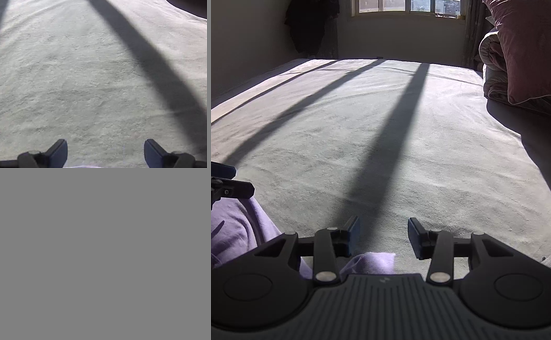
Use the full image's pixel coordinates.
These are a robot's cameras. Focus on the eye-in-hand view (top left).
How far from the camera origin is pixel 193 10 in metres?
0.562

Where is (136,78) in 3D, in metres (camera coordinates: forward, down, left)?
(0.301, -0.009, -0.049)

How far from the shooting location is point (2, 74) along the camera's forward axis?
29.0cm

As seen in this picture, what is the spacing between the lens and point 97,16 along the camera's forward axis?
47.3 cm

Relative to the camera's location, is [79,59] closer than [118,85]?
No

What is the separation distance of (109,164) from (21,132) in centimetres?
10.4

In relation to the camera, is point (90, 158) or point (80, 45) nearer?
point (90, 158)

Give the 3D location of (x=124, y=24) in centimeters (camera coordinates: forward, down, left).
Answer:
(44.2, -13.4, -4.6)

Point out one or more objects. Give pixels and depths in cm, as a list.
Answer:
- grey bed cover (79, 65): 31.6 cm

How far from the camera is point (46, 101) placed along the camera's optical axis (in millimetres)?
252

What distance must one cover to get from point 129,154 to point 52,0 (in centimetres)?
51.2

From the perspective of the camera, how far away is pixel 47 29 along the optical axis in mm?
406

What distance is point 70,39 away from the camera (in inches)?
14.86

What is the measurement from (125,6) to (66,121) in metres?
0.409

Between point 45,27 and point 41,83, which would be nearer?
point 41,83

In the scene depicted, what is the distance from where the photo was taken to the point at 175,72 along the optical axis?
318 millimetres

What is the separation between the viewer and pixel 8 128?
0.712 feet

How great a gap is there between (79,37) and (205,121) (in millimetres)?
269
